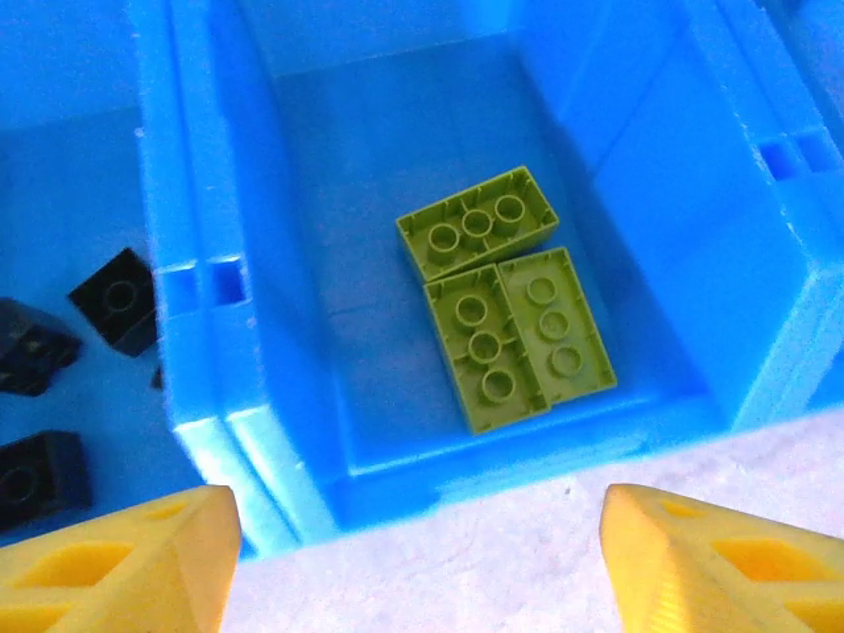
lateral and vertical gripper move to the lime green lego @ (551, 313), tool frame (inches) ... 2.3 right; 0.9 down
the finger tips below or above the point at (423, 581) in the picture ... above
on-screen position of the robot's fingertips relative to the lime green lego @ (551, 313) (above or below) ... below
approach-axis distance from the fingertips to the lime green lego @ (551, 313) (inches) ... 5.2
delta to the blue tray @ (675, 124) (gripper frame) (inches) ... 3.2 right; 2.2 up; 4.1 forward
